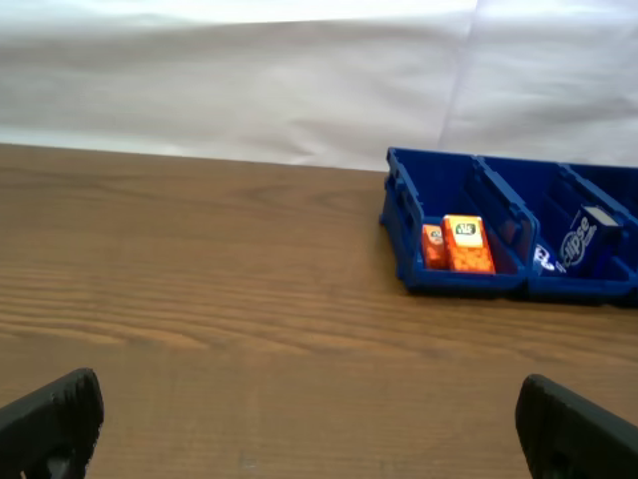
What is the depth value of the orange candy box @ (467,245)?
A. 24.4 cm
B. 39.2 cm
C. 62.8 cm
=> B. 39.2 cm
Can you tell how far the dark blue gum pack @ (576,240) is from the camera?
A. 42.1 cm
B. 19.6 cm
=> A. 42.1 cm
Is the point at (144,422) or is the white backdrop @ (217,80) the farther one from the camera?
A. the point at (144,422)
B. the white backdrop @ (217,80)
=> B. the white backdrop @ (217,80)
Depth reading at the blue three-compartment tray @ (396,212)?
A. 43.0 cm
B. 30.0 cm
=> A. 43.0 cm
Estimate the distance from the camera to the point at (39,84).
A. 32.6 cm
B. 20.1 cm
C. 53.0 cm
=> C. 53.0 cm
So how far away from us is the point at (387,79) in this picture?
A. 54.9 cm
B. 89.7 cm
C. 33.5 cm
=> A. 54.9 cm
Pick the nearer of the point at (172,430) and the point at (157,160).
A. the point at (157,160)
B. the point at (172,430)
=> B. the point at (172,430)
